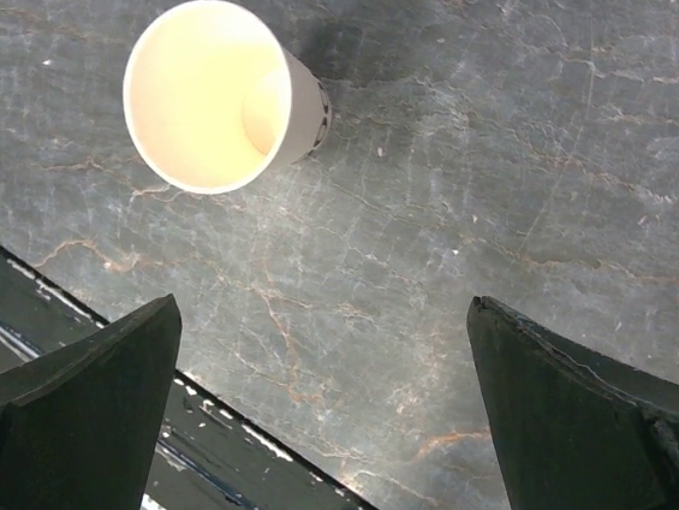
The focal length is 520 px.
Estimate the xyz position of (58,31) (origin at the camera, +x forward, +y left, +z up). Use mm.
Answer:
(381, 211, 168)

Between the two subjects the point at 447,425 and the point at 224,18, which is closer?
the point at 224,18

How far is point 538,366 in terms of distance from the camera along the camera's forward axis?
10.1 centimetres

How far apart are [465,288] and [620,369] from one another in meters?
0.24

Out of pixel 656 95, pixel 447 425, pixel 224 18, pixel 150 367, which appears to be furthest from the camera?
pixel 447 425

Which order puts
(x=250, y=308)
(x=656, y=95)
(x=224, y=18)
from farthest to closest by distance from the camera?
(x=250, y=308) > (x=656, y=95) > (x=224, y=18)

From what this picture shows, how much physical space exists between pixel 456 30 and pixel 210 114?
15.4 cm

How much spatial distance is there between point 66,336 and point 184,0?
0.28 meters

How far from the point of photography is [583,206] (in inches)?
12.08

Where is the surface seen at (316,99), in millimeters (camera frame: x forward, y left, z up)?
(290, 13, 87)

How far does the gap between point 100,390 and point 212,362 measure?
0.31m

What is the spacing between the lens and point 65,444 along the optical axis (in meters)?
0.08

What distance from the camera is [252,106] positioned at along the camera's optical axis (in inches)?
13.57

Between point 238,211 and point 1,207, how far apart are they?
8.68 inches

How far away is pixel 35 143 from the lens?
40.6cm

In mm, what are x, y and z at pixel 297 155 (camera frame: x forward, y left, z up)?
(305, 25, 58)

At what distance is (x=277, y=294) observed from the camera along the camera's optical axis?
37.2 cm

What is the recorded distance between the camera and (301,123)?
0.26 metres

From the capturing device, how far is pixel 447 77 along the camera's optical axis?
31.4 centimetres

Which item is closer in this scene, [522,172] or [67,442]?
[67,442]

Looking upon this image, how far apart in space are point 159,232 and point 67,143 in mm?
103

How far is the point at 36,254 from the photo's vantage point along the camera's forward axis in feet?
1.40

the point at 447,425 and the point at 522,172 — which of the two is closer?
the point at 522,172
